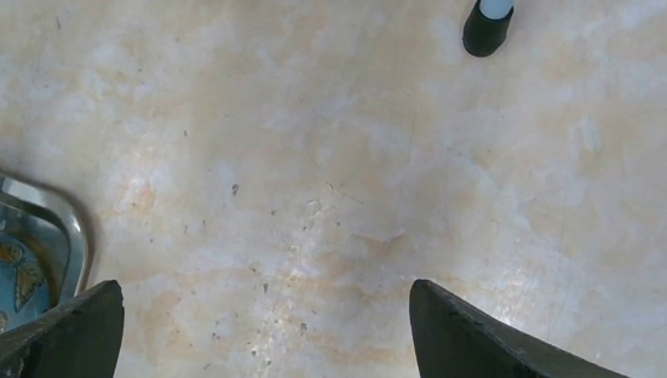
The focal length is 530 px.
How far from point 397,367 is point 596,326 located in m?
0.10

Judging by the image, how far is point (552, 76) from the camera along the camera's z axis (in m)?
0.27

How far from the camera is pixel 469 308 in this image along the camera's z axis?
0.12 m

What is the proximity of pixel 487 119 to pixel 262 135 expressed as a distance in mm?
116

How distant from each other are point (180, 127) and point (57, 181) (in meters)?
0.09

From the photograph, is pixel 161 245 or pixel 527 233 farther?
pixel 161 245

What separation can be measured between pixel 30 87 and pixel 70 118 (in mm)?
36

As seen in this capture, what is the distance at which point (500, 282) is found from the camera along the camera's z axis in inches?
10.36

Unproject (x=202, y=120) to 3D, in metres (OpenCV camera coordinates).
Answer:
(-0.075, -0.039, 0.294)

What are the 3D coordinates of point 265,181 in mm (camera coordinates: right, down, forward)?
(-38, -4, 286)

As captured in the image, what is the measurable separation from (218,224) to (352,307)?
87 millimetres

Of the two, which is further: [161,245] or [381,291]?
[161,245]

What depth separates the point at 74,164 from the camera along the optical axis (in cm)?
30.7

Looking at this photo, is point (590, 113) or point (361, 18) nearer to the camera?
point (590, 113)

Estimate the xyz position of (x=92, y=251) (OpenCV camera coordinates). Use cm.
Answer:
(-14.6, 3.8, 30.2)

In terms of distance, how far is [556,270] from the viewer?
0.26 m

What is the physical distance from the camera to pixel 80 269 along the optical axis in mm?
295

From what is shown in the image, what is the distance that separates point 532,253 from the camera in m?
0.26

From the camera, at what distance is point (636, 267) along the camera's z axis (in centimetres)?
25.4

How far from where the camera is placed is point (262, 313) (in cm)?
28.3

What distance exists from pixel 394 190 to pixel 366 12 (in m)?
0.09
